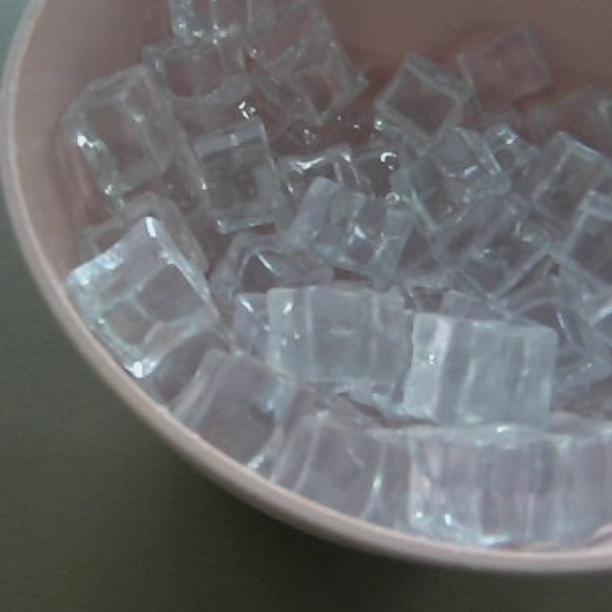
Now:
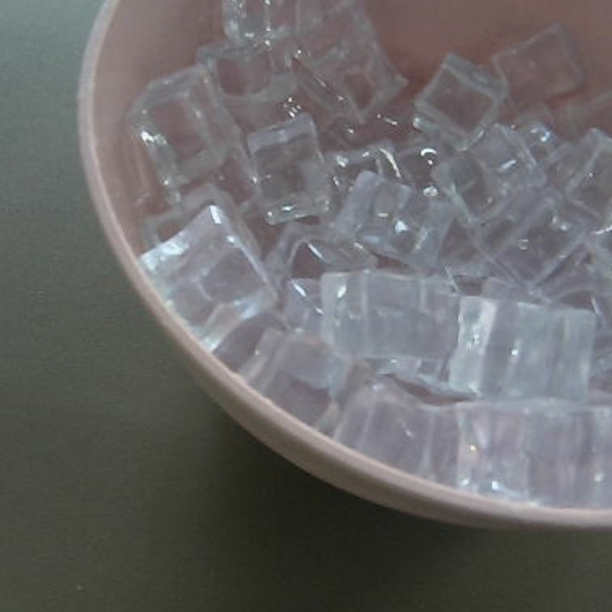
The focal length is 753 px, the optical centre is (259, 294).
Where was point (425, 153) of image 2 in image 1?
[385, 157]
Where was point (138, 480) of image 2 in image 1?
[83, 505]
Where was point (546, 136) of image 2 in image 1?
[512, 139]
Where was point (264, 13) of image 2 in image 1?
[211, 10]
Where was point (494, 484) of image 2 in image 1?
[447, 519]
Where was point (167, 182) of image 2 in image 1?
[109, 189]
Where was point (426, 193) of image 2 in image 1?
[388, 199]
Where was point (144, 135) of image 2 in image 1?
[81, 140]
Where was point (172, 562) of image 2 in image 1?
[117, 593]
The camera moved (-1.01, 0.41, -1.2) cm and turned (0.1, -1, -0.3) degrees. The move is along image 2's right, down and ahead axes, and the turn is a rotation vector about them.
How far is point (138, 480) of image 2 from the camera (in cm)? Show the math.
In image 1: (83, 505)
Lens distortion: small
Without the rotation = (83, 505) rotated by (-0.1, 1, 0.3) degrees = (96, 505)
Shift in x = 96 - 138 = -42 px
Pixels from centre = 96 - 259 = -163 px
Depth = (focal length · move right - pixels from centre · move ahead) / shift = (753 · (-1.01) - (-163) · (-1.2)) / (-42) = (-760.53 - 195.6) / (-42) = -956.13 / (-42) = 22.8 cm
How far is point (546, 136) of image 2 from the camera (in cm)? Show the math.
In image 1: (512, 139)
Lens distortion: small
Without the rotation = (512, 139) rotated by (-0.1, 1, 0.3) degrees = (527, 141)
Shift in x = 527 - 546 = -19 px
Pixels from centre = 527 - 259 = 268 px
Depth = (focal length · move right - pixels from centre · move ahead) / shift = (753 · (-1.01) - 268 · (-1.2)) / (-19) = (-760.53 - (-321.6)) / (-19) = -438.93 / (-19) = 23.1 cm
